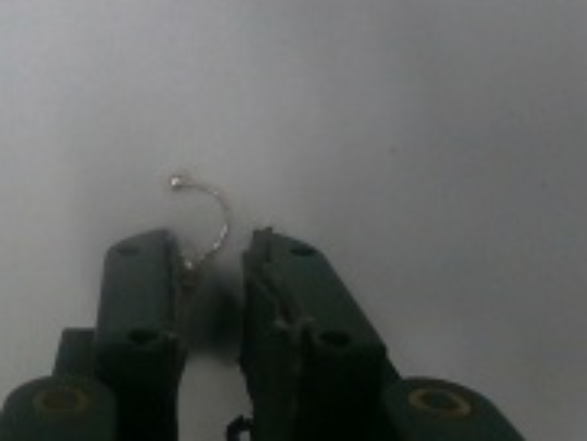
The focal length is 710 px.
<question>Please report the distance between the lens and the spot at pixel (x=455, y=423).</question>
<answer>approx. 7.2 centimetres</answer>
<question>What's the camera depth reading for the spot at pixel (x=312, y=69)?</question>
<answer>approx. 10.5 centimetres</answer>
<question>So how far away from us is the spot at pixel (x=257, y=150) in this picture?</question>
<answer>approx. 10.6 centimetres</answer>
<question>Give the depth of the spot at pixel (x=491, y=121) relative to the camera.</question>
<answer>approx. 11.4 centimetres</answer>
